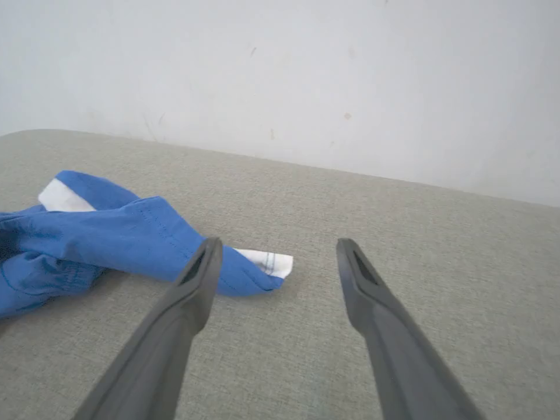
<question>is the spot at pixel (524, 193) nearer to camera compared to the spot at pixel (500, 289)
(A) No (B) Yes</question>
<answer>A</answer>
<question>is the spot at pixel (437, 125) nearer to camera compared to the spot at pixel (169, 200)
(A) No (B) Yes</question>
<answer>A</answer>
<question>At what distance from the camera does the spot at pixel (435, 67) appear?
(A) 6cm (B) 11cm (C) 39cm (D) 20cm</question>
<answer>C</answer>
